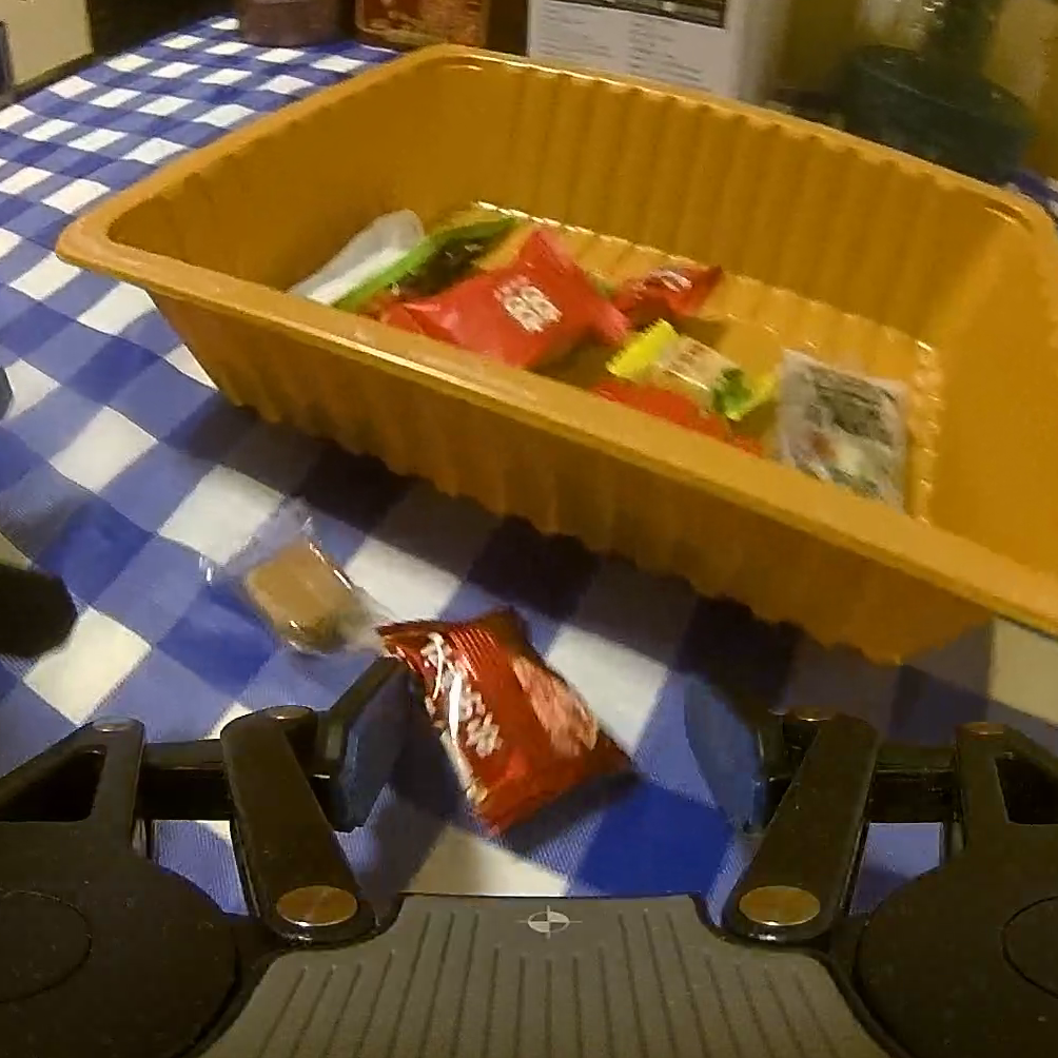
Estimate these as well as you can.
> How wide do my fingers need to spread to hold the red packet? Roughly is fine.
About 0.03 m.
> which is deeper the tray or the red packet
The tray.
> Need to know how long the red packet is before moving on. Roughly is fine.
About 0.04 m.
